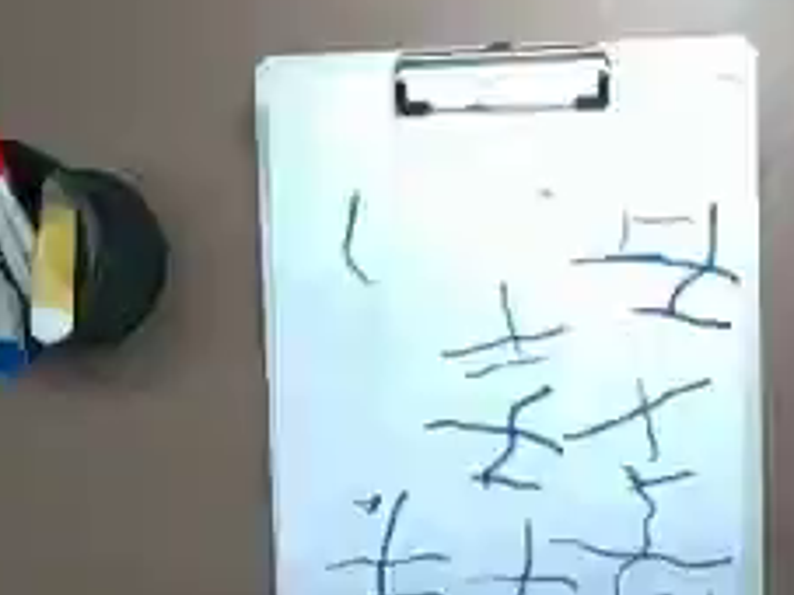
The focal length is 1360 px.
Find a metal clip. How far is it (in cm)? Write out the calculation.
Location: (505, 78)
Endpoints: (392, 84), (609, 77)
Apparent size = sqrt((609 - 392)^2 + (84 - 77)^2) = 217 px
Actual size ≈ 9.6 cm
Distance from the camera = focal length * actual size / apparent size = 1360 * 9.6 / 217 = 60.2 cm
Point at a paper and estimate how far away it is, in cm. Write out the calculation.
Location: (519, 397)
Endpoints: (272, 393), (761, 383)
Apparent size = sqrt((761 - 272)^2 + (393 - 383)^2) = 489 px
Actual size ≈ 22.0 cm
Distance from the camera = focal length * actual size / apparent size = 1360 * 22.0 / 489 = 61.2 cm
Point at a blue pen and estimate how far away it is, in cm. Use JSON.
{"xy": [5, 334], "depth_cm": 50.6}
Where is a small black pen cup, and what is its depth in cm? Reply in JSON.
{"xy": [19, 257], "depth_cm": 53.3}
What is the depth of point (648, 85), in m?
0.592
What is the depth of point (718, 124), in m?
0.591
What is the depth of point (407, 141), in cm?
60.3
